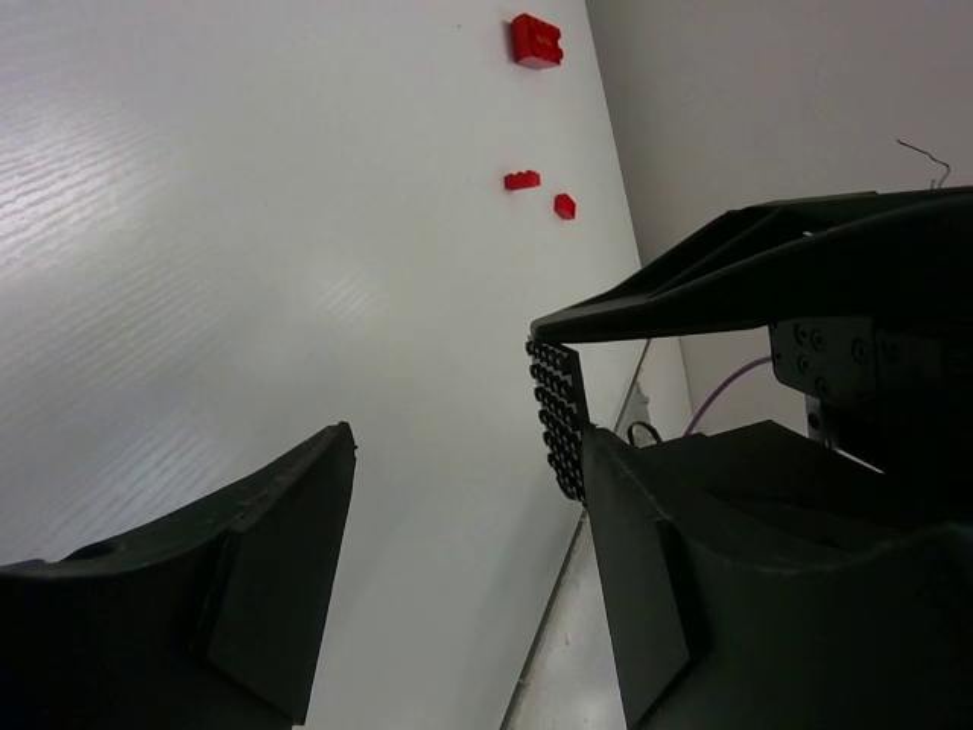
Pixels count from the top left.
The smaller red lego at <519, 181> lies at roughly 46.2 cm from the camera.
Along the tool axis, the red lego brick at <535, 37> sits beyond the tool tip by 42.5 cm.
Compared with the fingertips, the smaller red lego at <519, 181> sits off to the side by 3.0 cm to the right.
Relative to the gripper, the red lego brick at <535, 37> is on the right.
